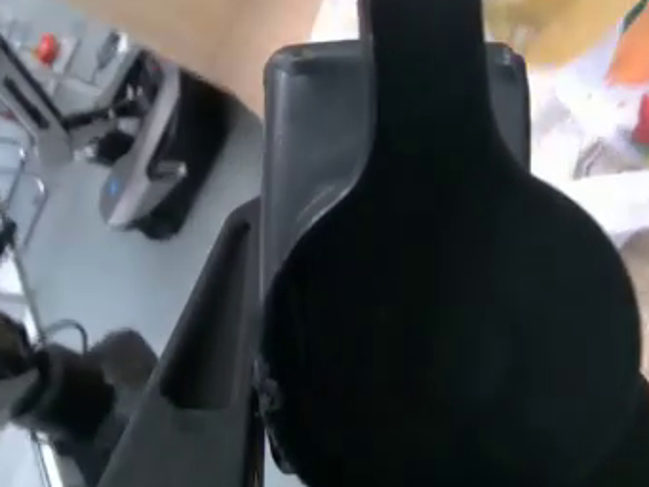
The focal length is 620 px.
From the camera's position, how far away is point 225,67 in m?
0.601

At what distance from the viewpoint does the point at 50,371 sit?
550 millimetres

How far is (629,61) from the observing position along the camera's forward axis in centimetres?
24.3

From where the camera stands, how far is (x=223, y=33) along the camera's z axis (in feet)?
2.039

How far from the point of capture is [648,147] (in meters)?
0.290

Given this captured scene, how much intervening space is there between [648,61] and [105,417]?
1.718 feet

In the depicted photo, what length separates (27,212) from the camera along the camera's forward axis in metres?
2.905

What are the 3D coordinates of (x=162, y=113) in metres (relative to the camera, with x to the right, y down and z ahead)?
(-0.465, -0.375, 1.780)

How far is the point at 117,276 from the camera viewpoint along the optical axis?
2.142 meters

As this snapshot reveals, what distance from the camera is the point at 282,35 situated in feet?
1.807

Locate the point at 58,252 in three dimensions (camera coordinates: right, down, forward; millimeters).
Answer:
(-1095, 35, 2525)

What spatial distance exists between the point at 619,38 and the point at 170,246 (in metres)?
1.837

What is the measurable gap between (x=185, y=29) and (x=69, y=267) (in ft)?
6.572

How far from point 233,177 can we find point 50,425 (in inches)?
52.34

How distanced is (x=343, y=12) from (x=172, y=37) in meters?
0.300

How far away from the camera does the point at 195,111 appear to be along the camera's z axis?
1.781m

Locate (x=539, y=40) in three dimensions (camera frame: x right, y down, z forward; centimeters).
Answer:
(8.2, -7.8, 24.0)

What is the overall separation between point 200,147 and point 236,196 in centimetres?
18.8
